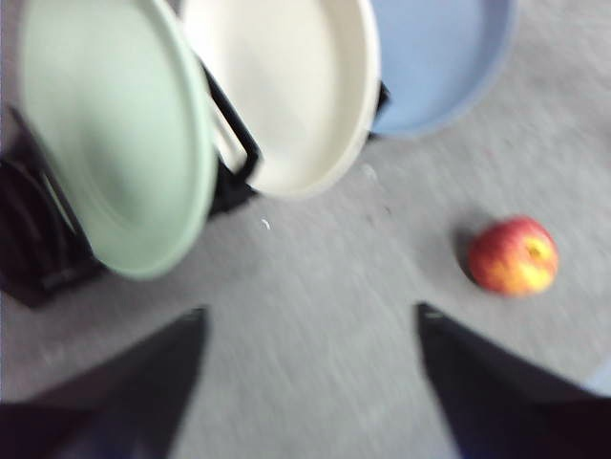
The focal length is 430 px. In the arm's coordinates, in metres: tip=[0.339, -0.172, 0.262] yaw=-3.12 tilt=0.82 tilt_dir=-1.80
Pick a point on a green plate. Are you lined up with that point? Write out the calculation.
Green plate: at (115, 134)
Going straight down, the gripper lands at: (235, 395)
Gap right in the image ≈ -0.099 m
Gap up in the image ≈ 0.155 m
Image right, in the arm's axes = (cos(yaw), sin(yaw)) = (cos(-3.12), sin(-3.12)) = (-1.000, -0.022)
Image up, in the arm's axes = (-sin(yaw), cos(yaw)) = (0.022, -1.000)
Move = gap right · image right + gap up · image up = -0.099 · (-1.000, -0.022) + 0.155 · (0.022, -1.000) = (0.102, -0.153) m
Goal = tip + move = (0.339, -0.172) + (0.102, -0.153) = (0.441, -0.325) m
Length of the move = √(0.102² + (-0.153)²) = 0.184 m
Lined up (within 0.02 m)? 0.184 ≥ 0.02, so no
